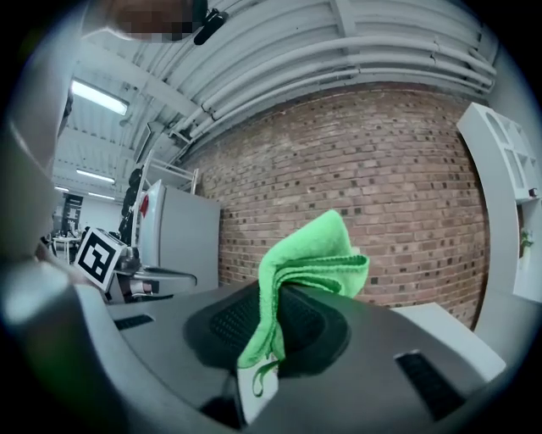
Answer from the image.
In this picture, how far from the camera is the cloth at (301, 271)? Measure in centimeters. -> 9.4 cm
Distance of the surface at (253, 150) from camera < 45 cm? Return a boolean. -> false
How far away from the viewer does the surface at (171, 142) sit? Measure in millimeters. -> 1476 mm
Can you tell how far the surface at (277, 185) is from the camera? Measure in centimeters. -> 95.1 cm
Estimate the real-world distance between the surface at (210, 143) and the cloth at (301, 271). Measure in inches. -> 79.0 in
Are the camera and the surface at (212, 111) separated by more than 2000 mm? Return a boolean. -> false
